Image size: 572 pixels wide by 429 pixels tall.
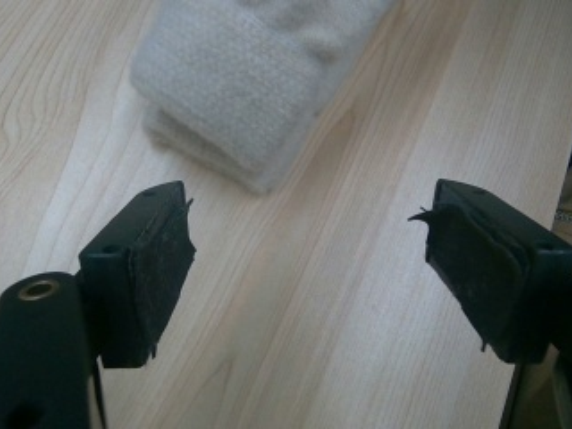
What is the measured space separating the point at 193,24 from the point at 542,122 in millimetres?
195

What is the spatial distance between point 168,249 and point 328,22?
140mm

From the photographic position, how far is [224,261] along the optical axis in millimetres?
189

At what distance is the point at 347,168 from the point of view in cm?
20.5

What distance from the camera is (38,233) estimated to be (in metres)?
0.187

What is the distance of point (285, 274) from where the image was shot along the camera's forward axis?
0.189 metres

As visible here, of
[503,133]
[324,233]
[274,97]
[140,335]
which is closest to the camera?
[140,335]

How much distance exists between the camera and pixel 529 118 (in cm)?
22.0

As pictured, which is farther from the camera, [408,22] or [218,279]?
[408,22]

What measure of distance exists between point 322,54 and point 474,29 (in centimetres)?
11.9

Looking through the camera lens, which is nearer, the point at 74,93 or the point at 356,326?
the point at 356,326

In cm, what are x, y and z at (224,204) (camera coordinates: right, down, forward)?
(-3.1, -0.5, 19.6)

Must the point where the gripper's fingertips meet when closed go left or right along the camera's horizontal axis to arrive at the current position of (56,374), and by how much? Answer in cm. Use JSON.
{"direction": "left", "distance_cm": 3.5}

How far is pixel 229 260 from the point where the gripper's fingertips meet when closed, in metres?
0.091

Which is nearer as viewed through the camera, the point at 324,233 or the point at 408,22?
the point at 324,233

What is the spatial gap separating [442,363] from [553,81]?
176 millimetres

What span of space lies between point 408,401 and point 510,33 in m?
0.220

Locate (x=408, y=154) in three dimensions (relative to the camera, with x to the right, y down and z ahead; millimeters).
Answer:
(66, -32, 210)

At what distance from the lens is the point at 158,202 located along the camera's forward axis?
0.090 metres

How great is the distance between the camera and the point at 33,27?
0.712 ft

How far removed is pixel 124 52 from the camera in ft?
0.709

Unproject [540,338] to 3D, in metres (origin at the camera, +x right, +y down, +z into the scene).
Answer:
(0.050, 0.024, 0.075)

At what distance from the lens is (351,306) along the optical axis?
0.614 ft

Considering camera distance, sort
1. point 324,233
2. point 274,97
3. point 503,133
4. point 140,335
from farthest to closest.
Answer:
point 503,133
point 324,233
point 274,97
point 140,335

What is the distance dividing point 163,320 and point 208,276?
4.06 inches

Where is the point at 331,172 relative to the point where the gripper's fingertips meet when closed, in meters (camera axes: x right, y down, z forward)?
(0.020, -0.017, 0.097)

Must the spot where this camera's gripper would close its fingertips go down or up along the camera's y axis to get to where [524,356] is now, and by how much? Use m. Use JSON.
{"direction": "down", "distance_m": 0.033}
